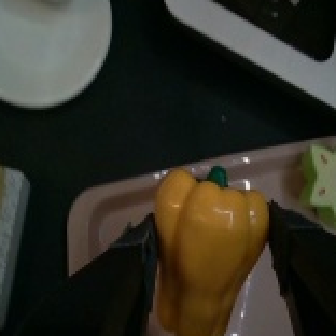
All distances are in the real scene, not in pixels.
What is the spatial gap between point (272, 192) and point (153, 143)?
9.3cm

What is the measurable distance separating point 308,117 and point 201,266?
0.615 feet

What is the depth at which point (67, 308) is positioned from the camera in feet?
0.267

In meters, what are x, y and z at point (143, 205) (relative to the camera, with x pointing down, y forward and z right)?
(0.020, 0.233, -0.017)

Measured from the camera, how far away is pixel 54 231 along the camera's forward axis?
222 millimetres

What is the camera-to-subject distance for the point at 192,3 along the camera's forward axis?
232 mm

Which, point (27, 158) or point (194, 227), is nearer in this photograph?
point (194, 227)

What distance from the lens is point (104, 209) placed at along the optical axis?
22.6 centimetres

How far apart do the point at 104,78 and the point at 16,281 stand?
4.60 inches

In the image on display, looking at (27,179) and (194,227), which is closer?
(194,227)

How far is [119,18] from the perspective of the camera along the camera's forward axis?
0.857 feet

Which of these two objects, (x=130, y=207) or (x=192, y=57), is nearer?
(x=130, y=207)

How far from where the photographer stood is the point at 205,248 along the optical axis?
12.1cm

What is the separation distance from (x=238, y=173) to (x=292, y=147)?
4.4 centimetres

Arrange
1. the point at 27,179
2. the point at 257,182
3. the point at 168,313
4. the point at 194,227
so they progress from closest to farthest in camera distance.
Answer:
the point at 194,227 → the point at 168,313 → the point at 27,179 → the point at 257,182

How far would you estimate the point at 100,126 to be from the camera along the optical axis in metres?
0.242

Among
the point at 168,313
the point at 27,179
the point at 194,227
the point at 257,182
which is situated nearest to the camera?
the point at 194,227

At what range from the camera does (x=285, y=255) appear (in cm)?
11.8

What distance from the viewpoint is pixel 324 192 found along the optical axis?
0.223 metres

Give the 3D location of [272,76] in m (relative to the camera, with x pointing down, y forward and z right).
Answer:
(-0.049, 0.236, 0.074)

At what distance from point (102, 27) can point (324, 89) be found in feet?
0.531

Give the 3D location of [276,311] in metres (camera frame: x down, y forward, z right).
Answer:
(0.077, 0.232, 0.077)

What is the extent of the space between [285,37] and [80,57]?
0.476 ft
